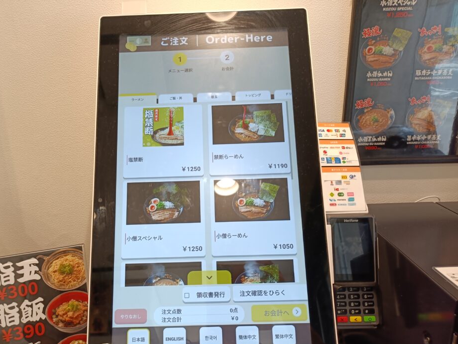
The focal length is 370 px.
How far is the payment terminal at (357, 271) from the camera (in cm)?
64.2
